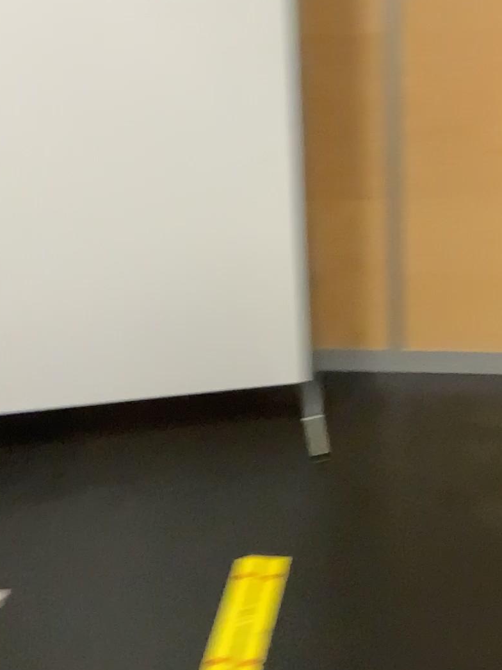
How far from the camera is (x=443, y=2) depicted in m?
2.77

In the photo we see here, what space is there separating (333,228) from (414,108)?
0.43 metres

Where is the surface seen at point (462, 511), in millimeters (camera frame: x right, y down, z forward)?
(517, 429, 2541)

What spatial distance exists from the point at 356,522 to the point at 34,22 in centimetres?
145

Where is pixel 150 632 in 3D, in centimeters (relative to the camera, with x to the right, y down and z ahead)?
(-21, 61, 223)

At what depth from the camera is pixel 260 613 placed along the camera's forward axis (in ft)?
7.37

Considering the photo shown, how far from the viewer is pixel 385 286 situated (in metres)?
3.16

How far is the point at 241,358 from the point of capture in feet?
9.57

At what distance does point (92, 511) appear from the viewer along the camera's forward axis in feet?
8.69

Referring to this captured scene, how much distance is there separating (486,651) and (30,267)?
1463 millimetres

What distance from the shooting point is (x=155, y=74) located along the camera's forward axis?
2.54 meters

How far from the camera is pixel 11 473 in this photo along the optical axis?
112 inches

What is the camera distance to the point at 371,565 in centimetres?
238

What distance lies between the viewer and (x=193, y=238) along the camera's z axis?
274cm

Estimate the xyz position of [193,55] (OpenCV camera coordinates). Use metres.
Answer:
(-0.15, -0.70, 2.54)
